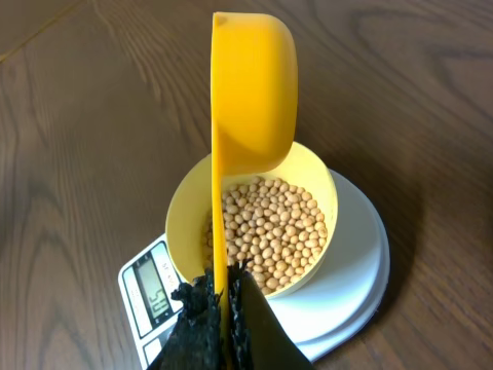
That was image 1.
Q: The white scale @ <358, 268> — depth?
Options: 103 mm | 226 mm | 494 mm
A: 226 mm
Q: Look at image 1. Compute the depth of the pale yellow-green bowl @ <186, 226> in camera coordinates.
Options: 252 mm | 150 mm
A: 252 mm
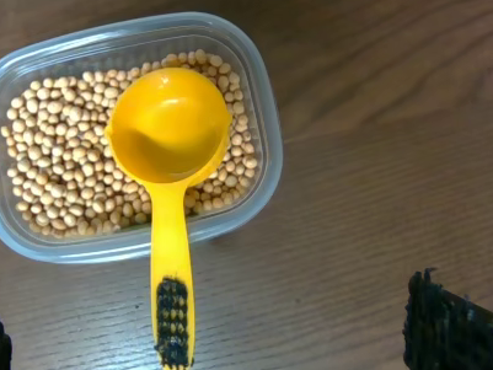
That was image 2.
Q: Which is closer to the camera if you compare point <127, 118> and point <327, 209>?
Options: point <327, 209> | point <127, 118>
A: point <127, 118>
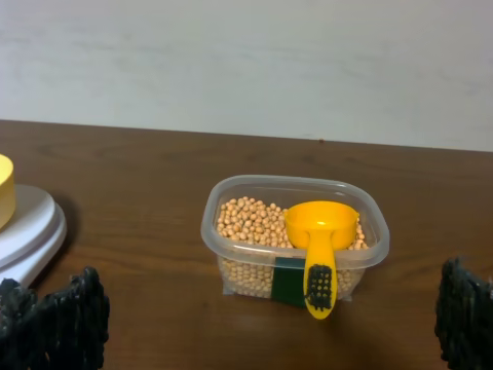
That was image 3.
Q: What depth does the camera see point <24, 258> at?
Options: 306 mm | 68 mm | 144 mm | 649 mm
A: 306 mm
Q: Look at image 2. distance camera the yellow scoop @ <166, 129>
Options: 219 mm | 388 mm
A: 219 mm
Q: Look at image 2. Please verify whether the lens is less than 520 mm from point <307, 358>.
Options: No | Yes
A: Yes
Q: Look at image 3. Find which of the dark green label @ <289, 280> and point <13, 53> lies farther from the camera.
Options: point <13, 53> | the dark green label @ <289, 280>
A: point <13, 53>
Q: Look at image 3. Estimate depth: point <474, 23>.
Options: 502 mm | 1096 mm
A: 502 mm
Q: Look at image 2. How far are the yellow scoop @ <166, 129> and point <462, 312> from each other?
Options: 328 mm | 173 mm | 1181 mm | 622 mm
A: 173 mm
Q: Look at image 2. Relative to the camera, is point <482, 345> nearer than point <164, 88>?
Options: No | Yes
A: Yes
